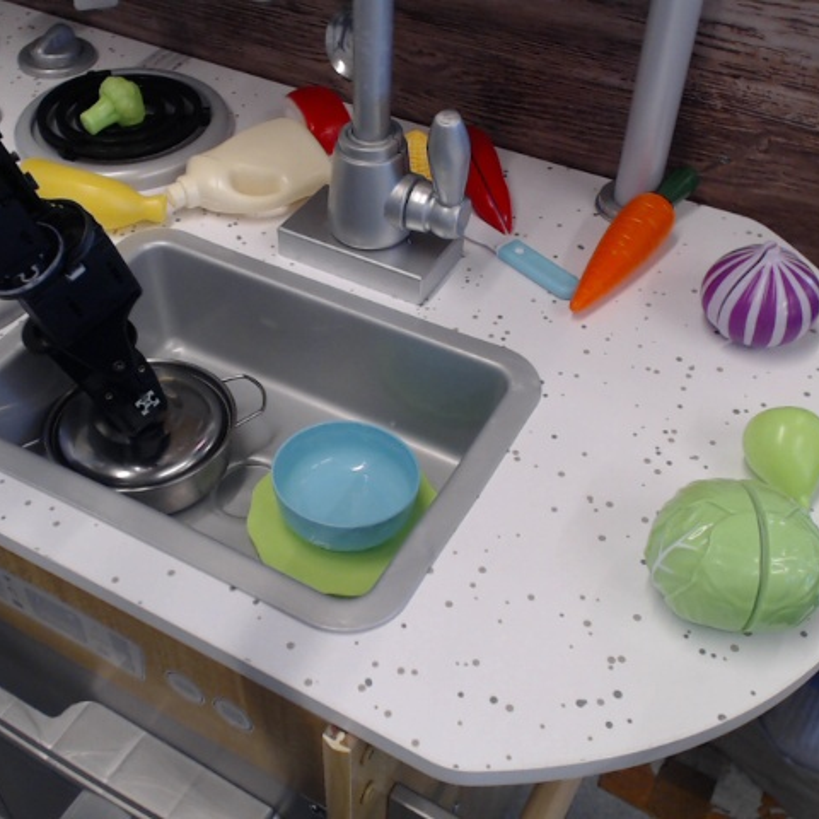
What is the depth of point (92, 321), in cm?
47.1
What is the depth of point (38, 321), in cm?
46.1
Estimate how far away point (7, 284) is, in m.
0.436
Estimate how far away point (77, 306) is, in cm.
46.1
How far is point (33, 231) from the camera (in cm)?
42.8
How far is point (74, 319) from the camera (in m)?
0.464
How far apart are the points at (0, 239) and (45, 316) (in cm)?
4.2
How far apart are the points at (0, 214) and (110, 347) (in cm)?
7.7
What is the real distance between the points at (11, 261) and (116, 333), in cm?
5.8
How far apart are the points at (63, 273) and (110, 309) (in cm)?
3.3
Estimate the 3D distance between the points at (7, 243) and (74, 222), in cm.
3.6
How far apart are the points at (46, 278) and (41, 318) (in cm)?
2.3
